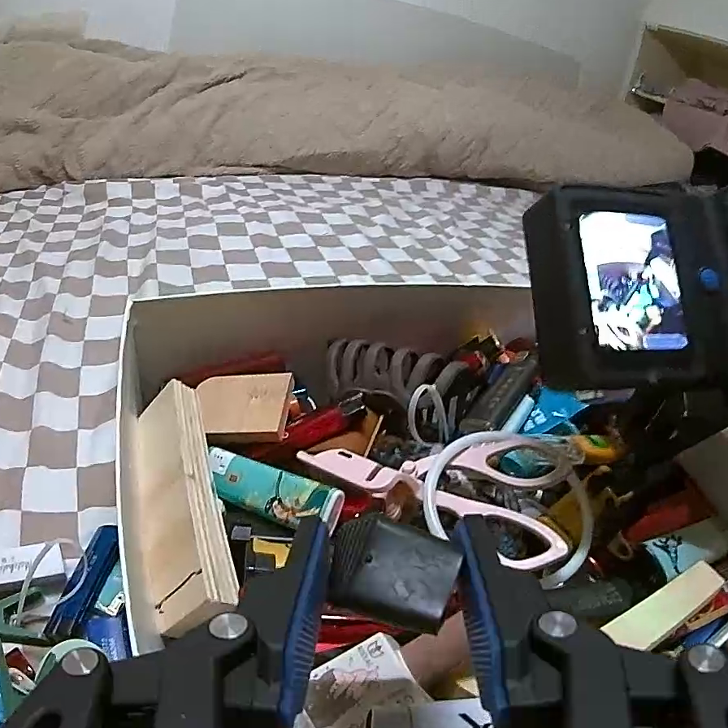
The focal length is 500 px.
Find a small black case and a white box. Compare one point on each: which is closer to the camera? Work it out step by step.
Small black case: pixel (398, 576), depth ≈ 9.8 cm
White box: pixel (309, 315), depth ≈ 29.2 cm
Depths: 9.8 < 29.2
Answer: small black case
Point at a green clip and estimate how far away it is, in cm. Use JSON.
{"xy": [1, 616], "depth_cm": 18.3}
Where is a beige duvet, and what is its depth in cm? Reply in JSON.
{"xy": [230, 114], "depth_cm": 76.6}
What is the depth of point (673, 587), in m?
0.175
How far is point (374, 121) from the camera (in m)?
0.853
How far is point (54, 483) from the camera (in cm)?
27.1
